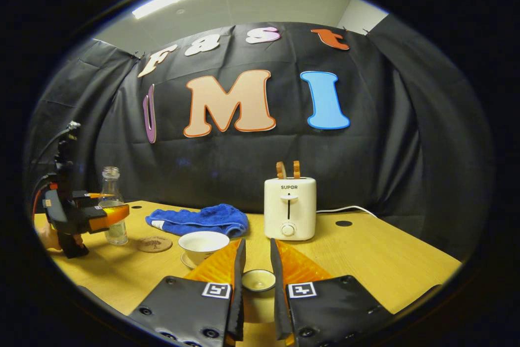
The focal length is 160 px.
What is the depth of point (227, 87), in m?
0.571
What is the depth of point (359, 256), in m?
0.228
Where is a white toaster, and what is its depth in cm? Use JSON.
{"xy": [291, 192], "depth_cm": 34.3}
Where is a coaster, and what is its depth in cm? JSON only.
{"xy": [152, 244], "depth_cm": 27.7}
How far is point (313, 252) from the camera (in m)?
0.284
